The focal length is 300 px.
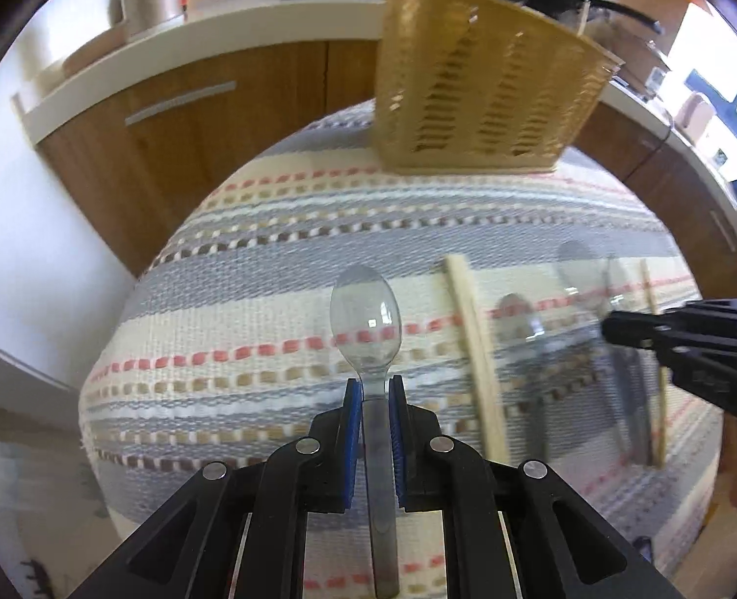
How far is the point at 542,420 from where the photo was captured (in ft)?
0.456

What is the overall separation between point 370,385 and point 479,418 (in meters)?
0.065

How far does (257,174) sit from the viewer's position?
201 mm

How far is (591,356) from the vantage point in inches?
6.26

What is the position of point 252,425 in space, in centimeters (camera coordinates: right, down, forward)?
(-5.6, 6.0, 12.9)

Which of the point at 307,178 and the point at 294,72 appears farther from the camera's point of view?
the point at 294,72

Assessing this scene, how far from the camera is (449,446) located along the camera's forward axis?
7.3 cm

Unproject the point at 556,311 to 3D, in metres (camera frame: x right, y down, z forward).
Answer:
(0.124, 0.006, 0.172)

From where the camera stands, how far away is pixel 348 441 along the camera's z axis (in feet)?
0.265

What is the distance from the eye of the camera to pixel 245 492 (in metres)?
0.060

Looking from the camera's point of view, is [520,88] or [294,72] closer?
[520,88]

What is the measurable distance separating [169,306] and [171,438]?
0.077 metres

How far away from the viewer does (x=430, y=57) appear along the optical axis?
0.415ft

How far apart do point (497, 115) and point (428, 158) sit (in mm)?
62

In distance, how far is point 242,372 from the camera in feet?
0.459

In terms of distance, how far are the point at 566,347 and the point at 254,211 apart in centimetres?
22.1

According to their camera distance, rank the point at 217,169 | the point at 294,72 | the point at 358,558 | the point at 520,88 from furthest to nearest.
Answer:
the point at 217,169 > the point at 294,72 > the point at 520,88 > the point at 358,558

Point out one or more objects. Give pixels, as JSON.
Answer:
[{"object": "clear plastic spoon", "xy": [365, 315]}, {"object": "white countertop", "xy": [204, 32]}]
